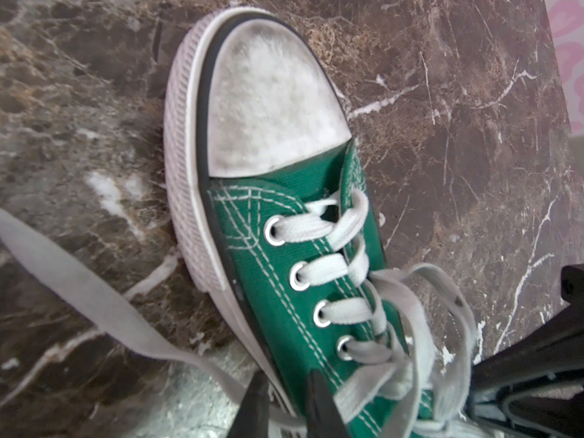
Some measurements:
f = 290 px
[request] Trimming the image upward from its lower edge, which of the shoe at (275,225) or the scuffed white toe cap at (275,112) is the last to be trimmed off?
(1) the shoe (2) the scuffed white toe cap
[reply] 2
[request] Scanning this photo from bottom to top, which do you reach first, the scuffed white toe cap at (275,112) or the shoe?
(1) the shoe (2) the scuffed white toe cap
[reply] 1
